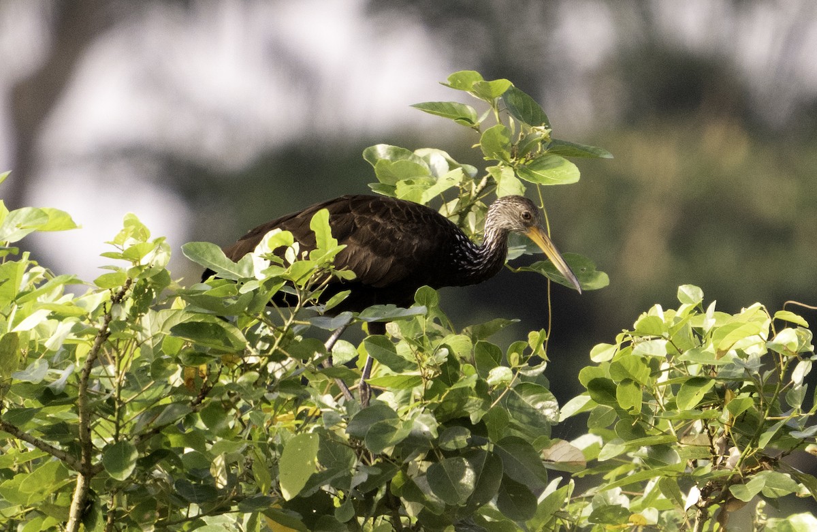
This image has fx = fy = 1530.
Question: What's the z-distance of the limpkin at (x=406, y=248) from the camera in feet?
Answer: 7.0 feet

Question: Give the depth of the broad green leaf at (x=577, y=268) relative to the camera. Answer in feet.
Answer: 5.8 feet

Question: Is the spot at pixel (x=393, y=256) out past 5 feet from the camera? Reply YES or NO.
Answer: YES

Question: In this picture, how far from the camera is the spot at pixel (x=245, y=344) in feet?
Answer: 4.4 feet

